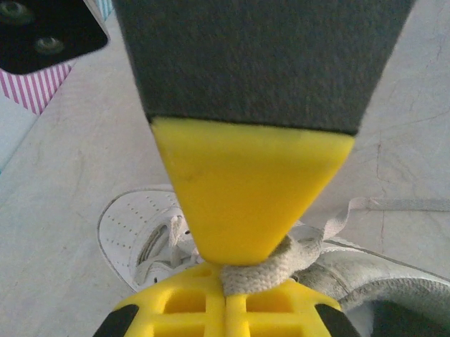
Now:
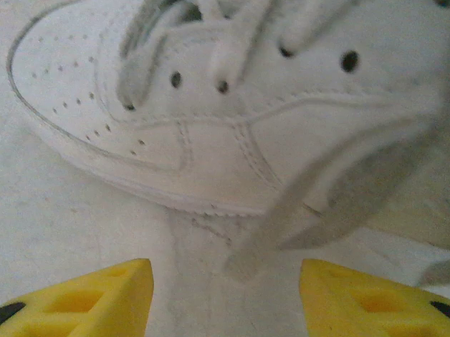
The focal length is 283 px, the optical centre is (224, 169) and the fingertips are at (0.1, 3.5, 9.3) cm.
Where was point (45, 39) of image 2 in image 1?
[114, 221]
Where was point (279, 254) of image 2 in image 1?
out of view
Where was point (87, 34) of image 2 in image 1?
[131, 229]
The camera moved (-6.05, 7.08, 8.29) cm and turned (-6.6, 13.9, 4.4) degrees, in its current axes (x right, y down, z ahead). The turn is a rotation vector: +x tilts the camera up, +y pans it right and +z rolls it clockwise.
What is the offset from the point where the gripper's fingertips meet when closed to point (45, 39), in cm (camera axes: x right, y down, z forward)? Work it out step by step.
Same point in image 1: (114, 221)
Lens distortion: small
Corrected for the turn = (114, 221) rotated by (6.6, -13.9, -4.4) degrees = (32, 205)
Shift in y = 205 - 39 = 166 px
Pixels from centre = 205 - 169 = 36 px
Depth = (focal length × move down - pixels from centre × move ahead) / shift = (283 × 7.08 - 36 × 8.29) / 166 = (2003.64 - 298.44) / 166 = 1705.2 / 166 = 10.3 cm
Right of the camera ≈ -6.7 cm
Down from the camera ≈ -4.8 cm
From the fingertips = (right, down, depth) - fingertips = (-6.7, -4.8, 10.3) - (0.1, 3.5, 9.3) = (-6.8, -8.3, 1.0) cm
Between the fingers? no
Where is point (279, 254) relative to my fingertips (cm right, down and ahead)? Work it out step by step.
Same point in image 1: out of view, so can't triangulate
Depth ≈ 12.2 cm
Right of the camera = (x - centre x) × depth / focal length = (279 - 224) × 12.2 / 283 = 2.4 cm
Down from the camera = (y - centre y) × depth / focal length = (254 - 169) × 12.2 / 283 = 3.7 cm
From the fingertips = (right, down, depth) - fingertips = (2.4, 3.7, 12.2) - (0.1, 3.5, 9.3) = (2.3, 0.2, 2.9) cm
Between the fingers? no
